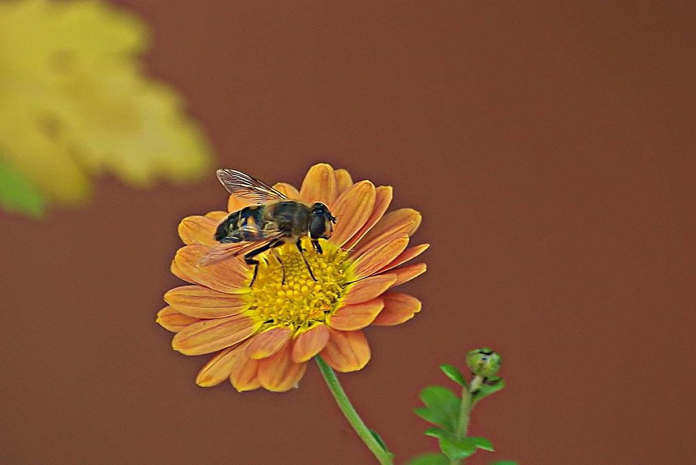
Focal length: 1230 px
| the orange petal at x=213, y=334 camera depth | 149 millimeters. |
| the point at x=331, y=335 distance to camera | 144 millimeters. |
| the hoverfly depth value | 158 millimeters. |
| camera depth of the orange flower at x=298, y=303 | 157 millimeters. |
